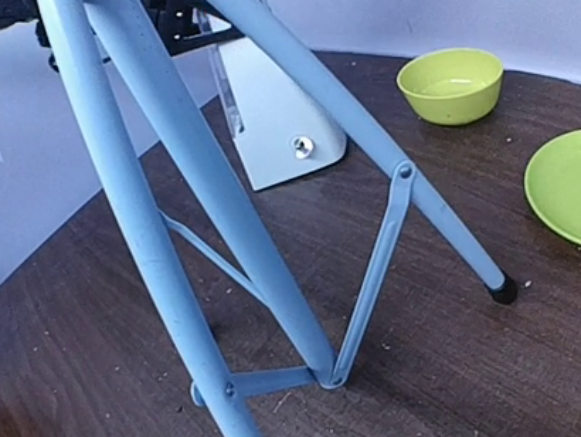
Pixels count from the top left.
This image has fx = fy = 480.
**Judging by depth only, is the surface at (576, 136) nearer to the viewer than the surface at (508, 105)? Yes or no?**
Yes

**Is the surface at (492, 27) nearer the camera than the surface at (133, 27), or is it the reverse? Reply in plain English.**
It's the surface at (133, 27).

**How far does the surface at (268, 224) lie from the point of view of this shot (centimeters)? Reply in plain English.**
Close to 47.3 cm.

